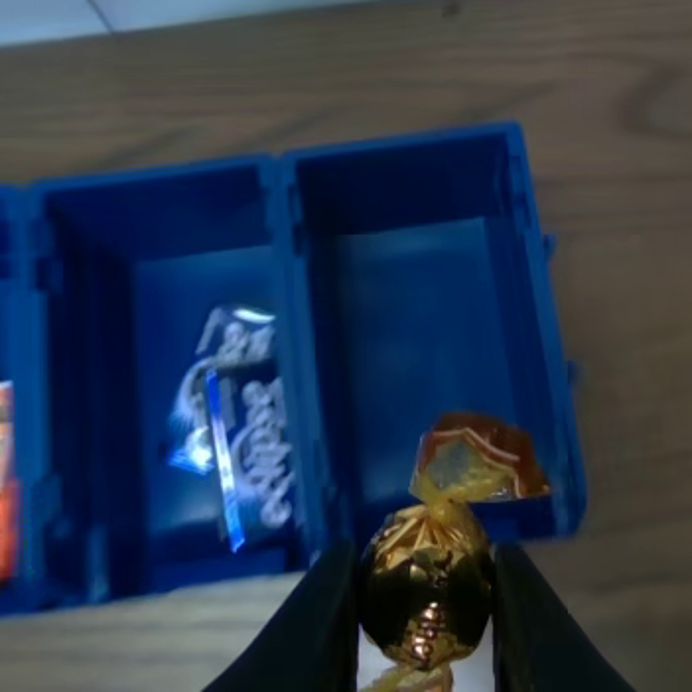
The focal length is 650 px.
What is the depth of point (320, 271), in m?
0.28
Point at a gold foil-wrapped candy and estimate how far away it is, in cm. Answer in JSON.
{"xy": [426, 566], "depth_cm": 8.7}
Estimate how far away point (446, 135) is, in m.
0.26
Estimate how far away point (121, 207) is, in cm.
27.2
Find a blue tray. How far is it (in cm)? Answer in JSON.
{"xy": [44, 286], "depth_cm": 24.6}
